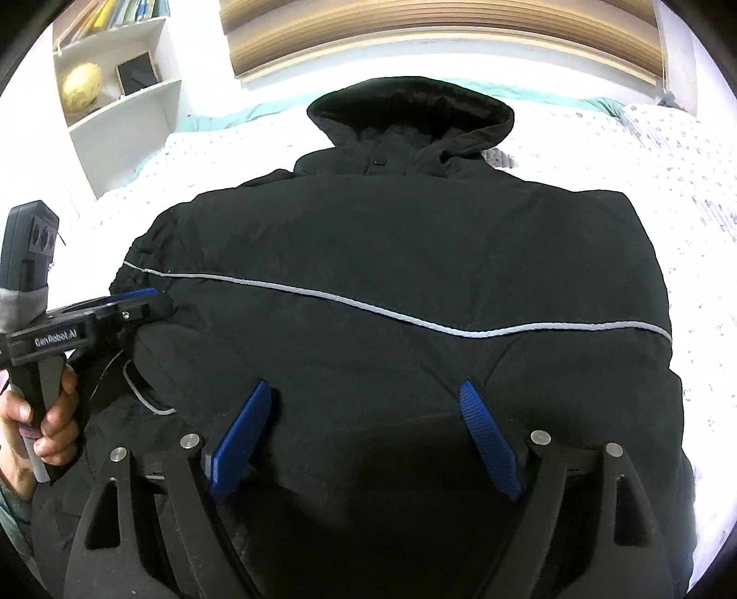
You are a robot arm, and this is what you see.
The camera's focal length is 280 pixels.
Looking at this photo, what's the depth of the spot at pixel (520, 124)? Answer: 0.407 m
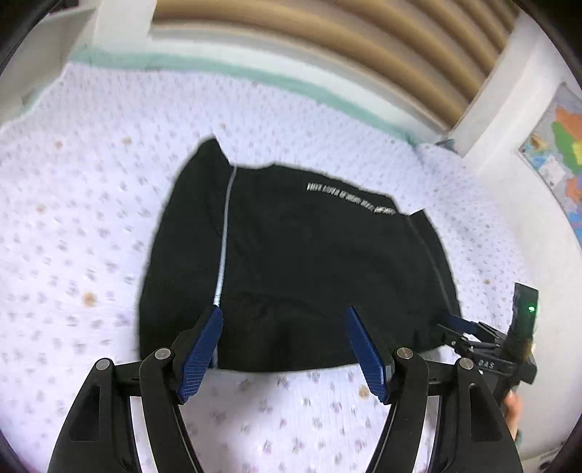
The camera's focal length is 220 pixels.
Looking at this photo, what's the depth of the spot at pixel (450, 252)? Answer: 0.536 m
